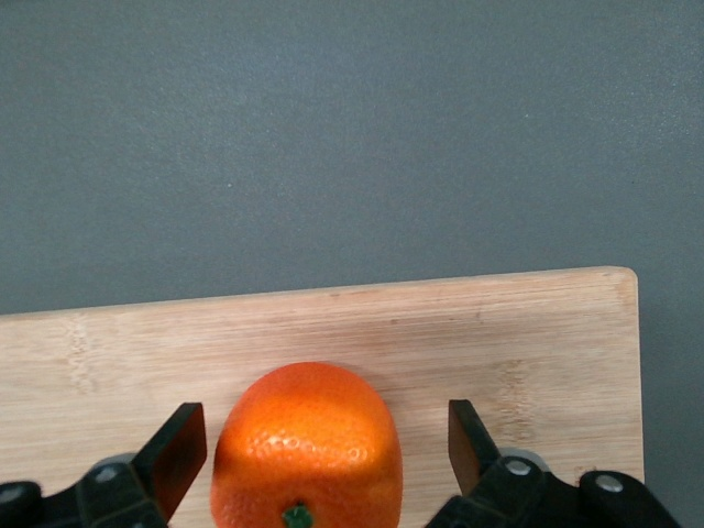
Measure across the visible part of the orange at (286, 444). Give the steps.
Physical span: about 6.1 cm
Opposite edges: (218, 444), (398, 444)
Span in pixels = 398 - 218 = 180 px
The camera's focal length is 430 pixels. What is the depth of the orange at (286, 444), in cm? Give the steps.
Depth = focal length * physical span / span in pixels = 430 * 6.1 / 180 = 14.6 cm
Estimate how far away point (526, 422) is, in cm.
18.9
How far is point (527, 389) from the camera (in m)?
0.188
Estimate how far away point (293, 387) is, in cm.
14.9
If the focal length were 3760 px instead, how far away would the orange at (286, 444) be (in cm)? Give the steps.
Depth = focal length * physical span / span in pixels = 3760 * 6.1 / 180 = 127.4 cm
